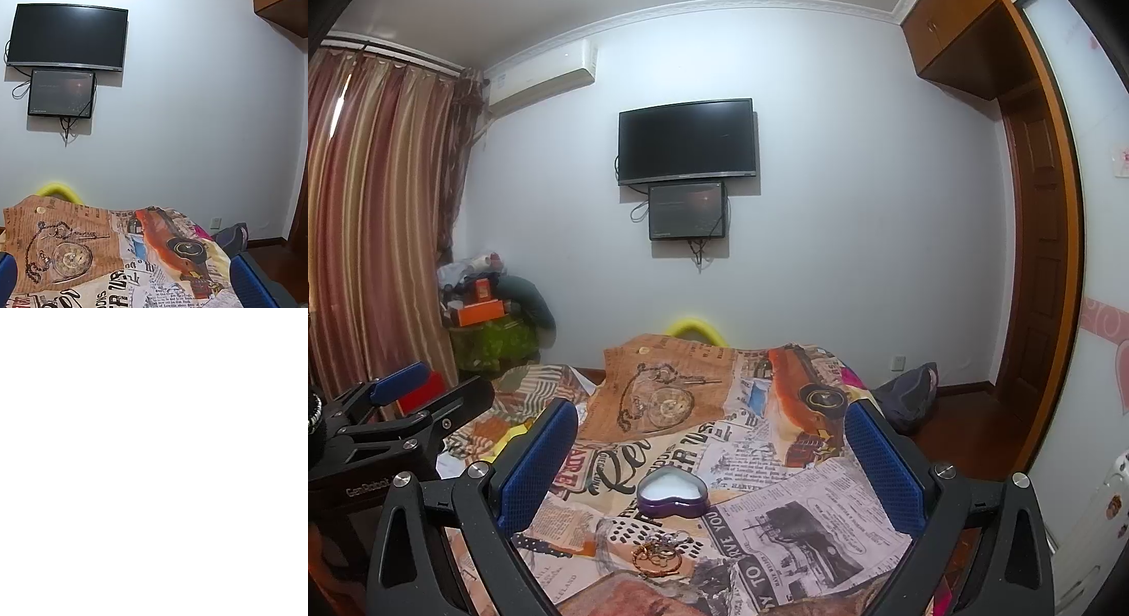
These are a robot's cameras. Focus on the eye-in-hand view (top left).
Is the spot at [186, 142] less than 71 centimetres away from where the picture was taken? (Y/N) N
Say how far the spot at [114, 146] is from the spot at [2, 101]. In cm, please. Best guess: 78.6 centimetres.
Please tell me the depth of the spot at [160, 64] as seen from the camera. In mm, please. That's 1645 millimetres.
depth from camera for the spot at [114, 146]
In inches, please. It's about 64.0 inches away.
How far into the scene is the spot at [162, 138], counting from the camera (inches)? Around 67.5 inches.
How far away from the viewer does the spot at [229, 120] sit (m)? The camera is 1.848 metres from the spot at [229, 120].
